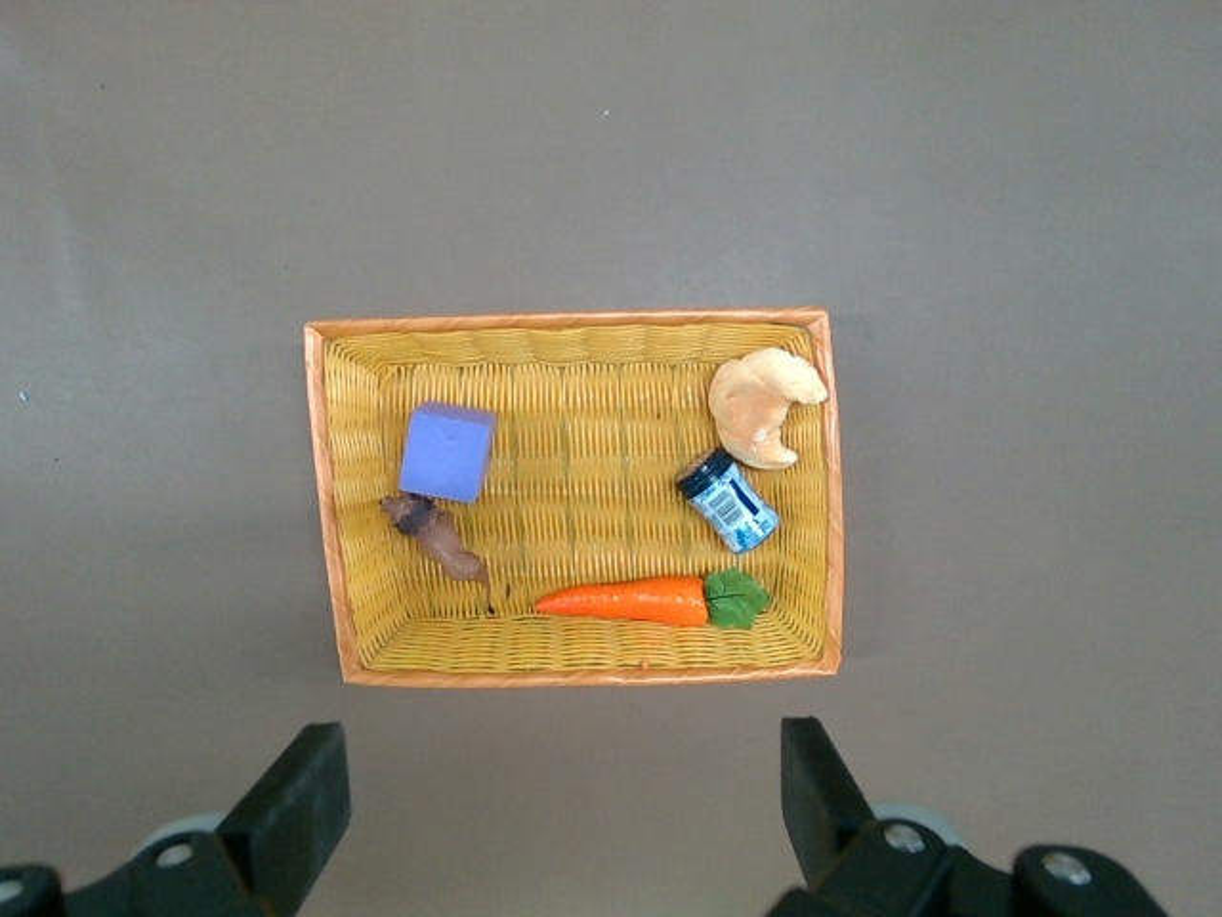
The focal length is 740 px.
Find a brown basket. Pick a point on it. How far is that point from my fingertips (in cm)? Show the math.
Where the fingertips would meet: at (566, 730), depth ≈ 16.4 cm
Brown basket: at (596, 396), depth ≈ 61.4 cm
Forward = object depth − fingertip depth = 61.4 − 16.4 = 45.0 cm
Right of the fingertips ≈ -0.5 cm
Down from the fingertips ≈ -11.4 cm
Distance = √(forward² + right² + down²) = √(45.0² + (-0.5)² + (-11.4)²) = 46.4 cm
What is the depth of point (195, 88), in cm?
59.6
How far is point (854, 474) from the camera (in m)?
0.622
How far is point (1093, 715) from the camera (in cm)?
64.1
